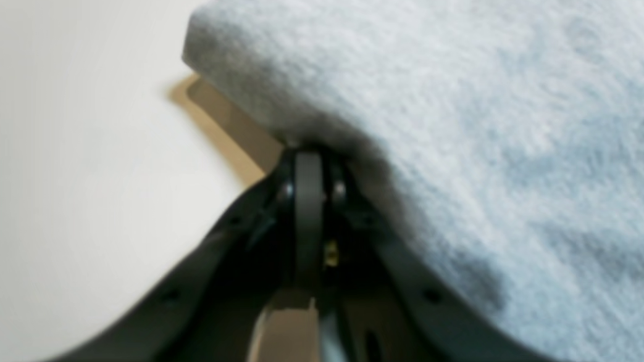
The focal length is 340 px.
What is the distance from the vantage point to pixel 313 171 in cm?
10.4

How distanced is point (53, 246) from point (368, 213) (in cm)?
12.5

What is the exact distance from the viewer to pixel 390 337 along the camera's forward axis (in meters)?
0.068

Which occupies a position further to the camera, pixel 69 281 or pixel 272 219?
pixel 69 281

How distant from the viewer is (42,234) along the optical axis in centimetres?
12.8

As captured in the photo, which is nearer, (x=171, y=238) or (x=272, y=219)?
(x=272, y=219)

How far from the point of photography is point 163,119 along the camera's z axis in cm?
14.3

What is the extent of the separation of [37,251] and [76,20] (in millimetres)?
104

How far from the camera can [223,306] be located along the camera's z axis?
0.231 feet

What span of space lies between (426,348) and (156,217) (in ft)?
0.379

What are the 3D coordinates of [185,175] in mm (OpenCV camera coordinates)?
(-57, -2, 138)

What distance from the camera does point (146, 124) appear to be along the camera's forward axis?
0.465ft

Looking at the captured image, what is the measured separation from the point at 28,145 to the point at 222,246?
0.121 m

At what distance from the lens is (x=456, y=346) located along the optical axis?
0.176 ft

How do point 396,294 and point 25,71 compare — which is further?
point 25,71

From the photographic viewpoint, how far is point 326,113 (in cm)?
10.7

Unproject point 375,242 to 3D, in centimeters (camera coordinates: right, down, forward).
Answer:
(1.3, 1.4, 8.0)

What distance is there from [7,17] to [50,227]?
10.0cm

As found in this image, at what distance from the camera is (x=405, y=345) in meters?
0.062

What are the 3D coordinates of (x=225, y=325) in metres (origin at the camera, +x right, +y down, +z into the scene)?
(-0.021, 0.032, 0.072)

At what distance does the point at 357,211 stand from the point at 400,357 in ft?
0.127
